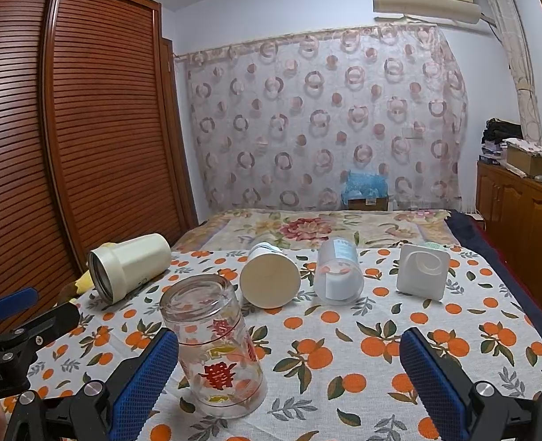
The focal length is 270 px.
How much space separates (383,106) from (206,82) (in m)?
1.474

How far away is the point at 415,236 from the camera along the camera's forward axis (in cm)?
108.5

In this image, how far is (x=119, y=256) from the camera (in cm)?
36.9

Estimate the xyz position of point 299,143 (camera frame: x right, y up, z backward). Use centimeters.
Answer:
(21.9, 62.0, -212.9)

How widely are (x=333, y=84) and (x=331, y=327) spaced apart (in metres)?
2.061

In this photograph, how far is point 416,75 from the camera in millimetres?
1665

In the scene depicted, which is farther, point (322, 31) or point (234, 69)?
point (234, 69)

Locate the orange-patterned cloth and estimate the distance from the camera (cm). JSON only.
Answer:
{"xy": [335, 404], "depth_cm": 17.4}

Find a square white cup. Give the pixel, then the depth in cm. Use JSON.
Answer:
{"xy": [423, 271], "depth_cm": 28.1}

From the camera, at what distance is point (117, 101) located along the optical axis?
0.998m

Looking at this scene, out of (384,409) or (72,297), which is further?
(72,297)

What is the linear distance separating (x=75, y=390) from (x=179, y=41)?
2.748m

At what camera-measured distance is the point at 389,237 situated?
1097mm

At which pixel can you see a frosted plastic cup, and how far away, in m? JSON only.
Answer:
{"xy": [339, 276], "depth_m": 0.299}

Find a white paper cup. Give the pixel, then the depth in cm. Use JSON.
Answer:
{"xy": [271, 278], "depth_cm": 30.8}

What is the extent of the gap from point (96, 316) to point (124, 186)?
87.6 centimetres

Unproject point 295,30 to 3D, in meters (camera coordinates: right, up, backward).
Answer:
(0.168, 1.567, -1.834)

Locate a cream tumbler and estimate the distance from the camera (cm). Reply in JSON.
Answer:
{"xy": [129, 267], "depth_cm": 37.1}

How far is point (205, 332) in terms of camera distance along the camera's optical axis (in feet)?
0.504

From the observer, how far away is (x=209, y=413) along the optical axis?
17.7cm

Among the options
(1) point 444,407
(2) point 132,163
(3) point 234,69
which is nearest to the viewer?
(1) point 444,407

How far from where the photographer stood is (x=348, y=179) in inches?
82.65
